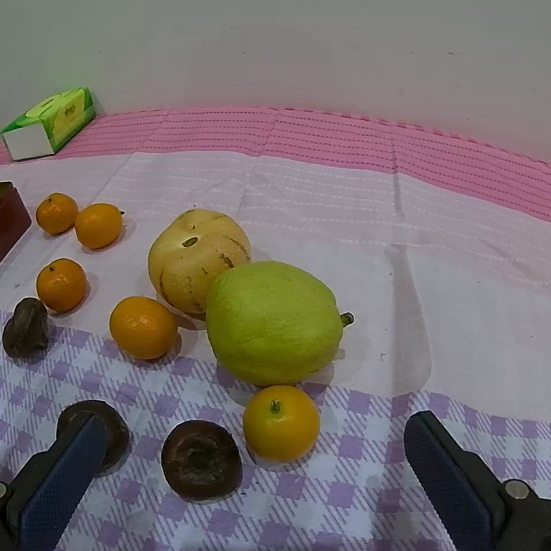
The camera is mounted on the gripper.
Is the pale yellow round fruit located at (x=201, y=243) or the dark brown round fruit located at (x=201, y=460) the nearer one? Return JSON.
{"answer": "dark brown round fruit"}
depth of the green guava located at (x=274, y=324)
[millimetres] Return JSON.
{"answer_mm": 151}
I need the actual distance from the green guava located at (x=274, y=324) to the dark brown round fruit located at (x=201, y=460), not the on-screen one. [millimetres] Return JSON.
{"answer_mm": 69}
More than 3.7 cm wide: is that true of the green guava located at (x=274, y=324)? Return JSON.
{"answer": true}
